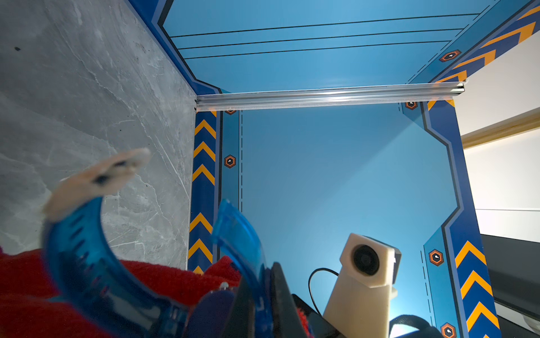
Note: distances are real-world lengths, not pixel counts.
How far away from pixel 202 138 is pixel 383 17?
2.084 ft

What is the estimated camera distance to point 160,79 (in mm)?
458

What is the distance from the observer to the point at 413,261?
2.000 feet

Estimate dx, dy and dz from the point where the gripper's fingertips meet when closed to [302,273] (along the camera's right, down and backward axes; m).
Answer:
(0.127, 0.281, -0.530)

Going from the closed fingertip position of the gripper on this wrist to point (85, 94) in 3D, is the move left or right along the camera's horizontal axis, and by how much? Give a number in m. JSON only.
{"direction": "left", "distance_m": 0.258}

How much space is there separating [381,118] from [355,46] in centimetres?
29.7

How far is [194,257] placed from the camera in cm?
65.4

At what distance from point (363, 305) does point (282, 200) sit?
20.26 inches

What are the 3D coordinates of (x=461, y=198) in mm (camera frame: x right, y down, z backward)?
(661, 103, -631)

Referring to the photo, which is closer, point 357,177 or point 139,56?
point 139,56

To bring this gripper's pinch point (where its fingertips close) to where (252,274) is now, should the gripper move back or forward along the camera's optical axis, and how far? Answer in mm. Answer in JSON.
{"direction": "back", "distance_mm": 18}

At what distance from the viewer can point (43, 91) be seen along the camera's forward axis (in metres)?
0.22

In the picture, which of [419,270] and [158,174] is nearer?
[158,174]

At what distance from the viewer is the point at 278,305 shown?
68mm

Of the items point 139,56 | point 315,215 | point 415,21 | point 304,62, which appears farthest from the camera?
point 315,215

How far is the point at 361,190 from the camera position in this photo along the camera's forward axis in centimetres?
65.9

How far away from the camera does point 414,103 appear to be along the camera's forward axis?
70.1 centimetres

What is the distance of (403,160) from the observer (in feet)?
2.19

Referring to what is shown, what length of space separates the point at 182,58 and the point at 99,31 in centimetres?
27.0

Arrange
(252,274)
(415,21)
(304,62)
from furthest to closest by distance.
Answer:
(304,62) → (415,21) → (252,274)

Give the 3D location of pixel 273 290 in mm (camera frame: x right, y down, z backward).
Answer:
(4, 47, -76)

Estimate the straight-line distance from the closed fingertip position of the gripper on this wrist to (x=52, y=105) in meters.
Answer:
0.32

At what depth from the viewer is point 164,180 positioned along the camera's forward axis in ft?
1.52

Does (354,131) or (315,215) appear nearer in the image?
(315,215)

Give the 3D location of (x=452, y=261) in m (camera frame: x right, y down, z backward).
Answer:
(0.602, 0.285, -0.602)

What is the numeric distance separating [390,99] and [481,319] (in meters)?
0.70

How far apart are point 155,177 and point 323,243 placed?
53.8 centimetres
